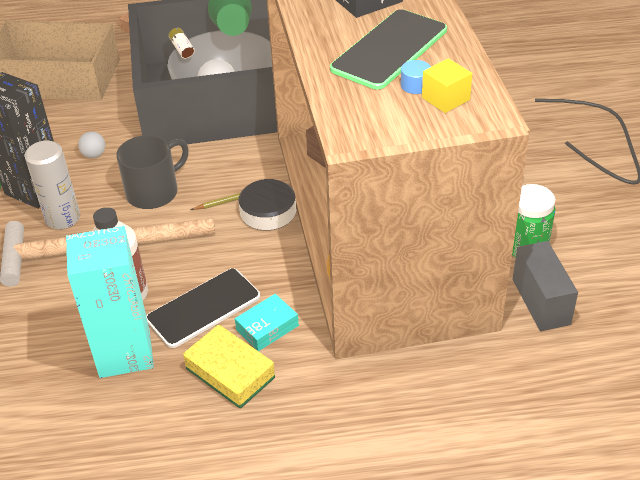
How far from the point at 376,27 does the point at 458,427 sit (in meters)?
0.504

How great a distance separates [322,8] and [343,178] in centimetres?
31.7

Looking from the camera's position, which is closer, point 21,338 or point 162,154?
point 21,338

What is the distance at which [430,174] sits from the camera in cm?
107.8

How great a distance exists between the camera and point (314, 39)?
3.994ft

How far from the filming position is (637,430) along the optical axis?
1175 millimetres

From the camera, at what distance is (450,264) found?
1.186 meters

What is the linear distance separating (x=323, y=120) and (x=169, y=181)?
1.480 ft

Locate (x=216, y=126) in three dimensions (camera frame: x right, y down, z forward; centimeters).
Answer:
(-16.9, -18.5, 158.9)

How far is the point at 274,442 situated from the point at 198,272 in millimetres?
313

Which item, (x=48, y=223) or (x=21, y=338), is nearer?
(x=21, y=338)

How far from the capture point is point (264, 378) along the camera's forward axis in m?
1.229

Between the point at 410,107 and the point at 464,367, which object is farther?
the point at 464,367

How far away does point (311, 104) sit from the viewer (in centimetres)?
112.0

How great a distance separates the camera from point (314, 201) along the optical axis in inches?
57.85

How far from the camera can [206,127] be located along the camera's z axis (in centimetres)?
158.7

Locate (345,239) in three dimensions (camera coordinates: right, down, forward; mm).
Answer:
(29, -1, 1122)
